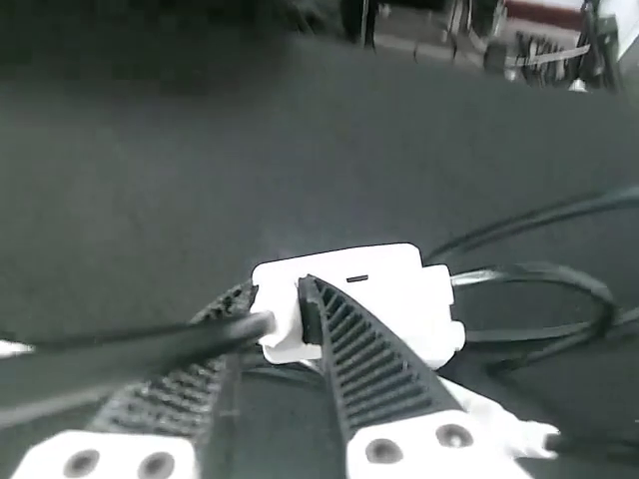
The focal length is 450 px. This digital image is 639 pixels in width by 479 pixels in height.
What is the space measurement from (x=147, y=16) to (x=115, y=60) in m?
0.047

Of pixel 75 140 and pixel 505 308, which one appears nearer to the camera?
pixel 505 308

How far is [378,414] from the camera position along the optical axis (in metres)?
0.084

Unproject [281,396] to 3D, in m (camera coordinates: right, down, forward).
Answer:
(-0.014, 0.069, 0.191)

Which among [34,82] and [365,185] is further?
[34,82]

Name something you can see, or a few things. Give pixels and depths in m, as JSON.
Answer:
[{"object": "white outlet socket", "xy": [369, 293], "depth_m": 0.143}]

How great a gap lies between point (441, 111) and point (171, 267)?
18.1 cm

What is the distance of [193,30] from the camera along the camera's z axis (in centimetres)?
30.9

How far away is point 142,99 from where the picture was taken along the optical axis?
0.907 ft

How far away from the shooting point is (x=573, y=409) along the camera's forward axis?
0.190 metres

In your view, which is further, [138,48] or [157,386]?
[138,48]

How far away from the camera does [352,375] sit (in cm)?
9.3

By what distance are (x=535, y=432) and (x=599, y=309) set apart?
0.099 metres

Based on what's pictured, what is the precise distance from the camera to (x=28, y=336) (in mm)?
202

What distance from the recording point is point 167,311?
20.9 centimetres

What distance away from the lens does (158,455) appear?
0.073 m

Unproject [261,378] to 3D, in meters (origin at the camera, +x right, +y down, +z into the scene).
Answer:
(-0.023, 0.062, 0.195)

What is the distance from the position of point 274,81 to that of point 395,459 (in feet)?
0.827
